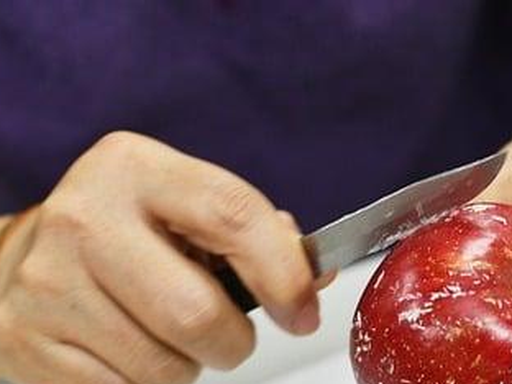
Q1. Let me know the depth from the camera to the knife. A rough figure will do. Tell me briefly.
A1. Approximately 0.55 meters.

